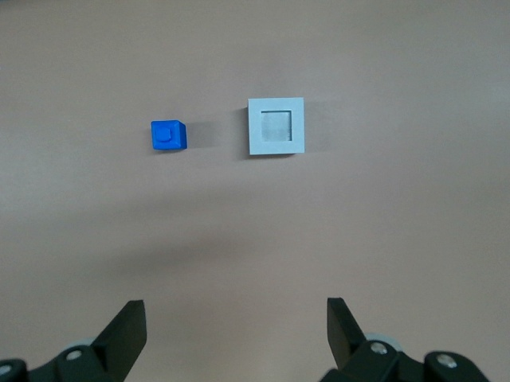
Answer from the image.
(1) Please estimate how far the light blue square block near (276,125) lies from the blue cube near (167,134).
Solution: Around 7.0 inches.
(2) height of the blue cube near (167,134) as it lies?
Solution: Around 3.1 inches.
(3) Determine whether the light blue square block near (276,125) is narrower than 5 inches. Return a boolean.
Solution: True
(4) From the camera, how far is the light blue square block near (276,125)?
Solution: Around 20.0 inches.
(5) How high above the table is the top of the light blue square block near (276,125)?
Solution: Around 3.1 inches.
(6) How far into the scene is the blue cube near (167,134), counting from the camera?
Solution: Around 19.4 inches.
